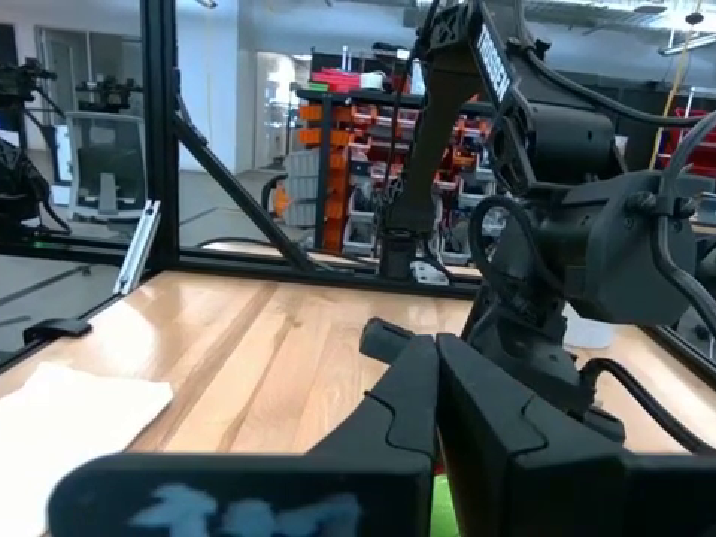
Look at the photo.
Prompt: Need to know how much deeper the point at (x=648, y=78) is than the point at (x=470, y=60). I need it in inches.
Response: 152.9 inches

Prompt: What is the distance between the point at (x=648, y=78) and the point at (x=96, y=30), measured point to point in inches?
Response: 197.3 inches

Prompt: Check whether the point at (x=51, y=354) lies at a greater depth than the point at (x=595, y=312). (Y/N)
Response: Y

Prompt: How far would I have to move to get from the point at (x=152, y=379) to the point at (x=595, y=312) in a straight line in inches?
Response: 15.6 inches

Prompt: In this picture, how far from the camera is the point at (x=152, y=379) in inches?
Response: 18.3 inches

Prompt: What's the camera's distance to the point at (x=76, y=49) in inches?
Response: 170.8 inches

